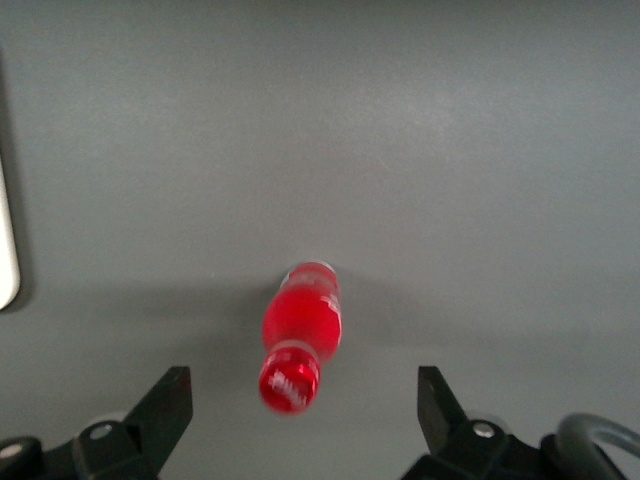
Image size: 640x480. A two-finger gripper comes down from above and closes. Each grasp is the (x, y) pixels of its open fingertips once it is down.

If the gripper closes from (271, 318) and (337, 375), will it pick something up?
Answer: Yes

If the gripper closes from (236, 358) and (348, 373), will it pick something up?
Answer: Yes

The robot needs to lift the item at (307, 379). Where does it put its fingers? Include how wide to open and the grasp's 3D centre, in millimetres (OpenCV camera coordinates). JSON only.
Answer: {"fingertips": [[245, 348], [341, 369]], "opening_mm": 48, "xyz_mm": [-15, 58, 188]}

